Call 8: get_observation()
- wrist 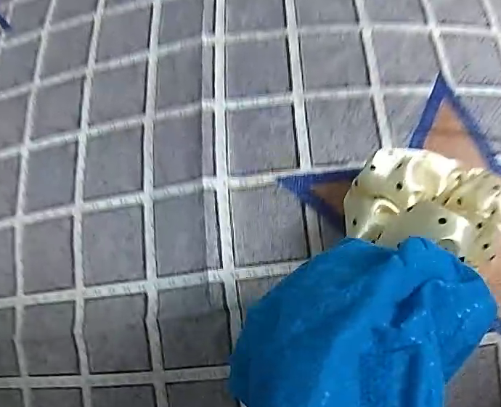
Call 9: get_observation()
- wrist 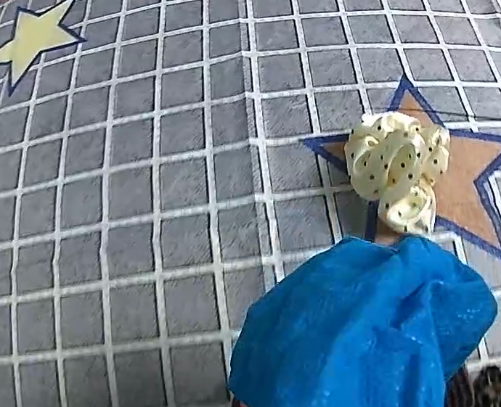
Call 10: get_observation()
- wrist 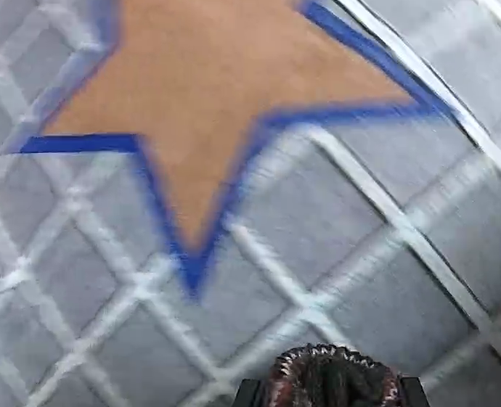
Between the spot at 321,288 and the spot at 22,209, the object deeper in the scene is the spot at 22,209.
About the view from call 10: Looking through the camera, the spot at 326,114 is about 126 millimetres away.
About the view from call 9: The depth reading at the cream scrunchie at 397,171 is 238 millimetres.
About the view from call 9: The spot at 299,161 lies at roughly 300 millimetres from the camera.
